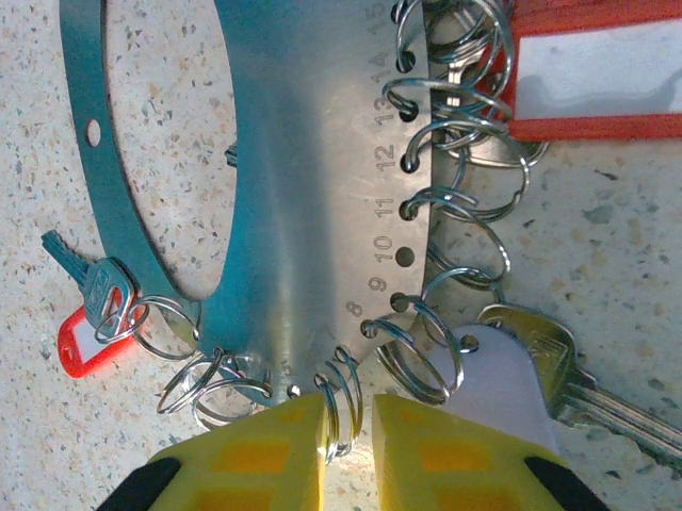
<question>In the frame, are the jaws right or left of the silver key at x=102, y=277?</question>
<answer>right</answer>
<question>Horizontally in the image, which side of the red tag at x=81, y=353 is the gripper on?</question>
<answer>right</answer>
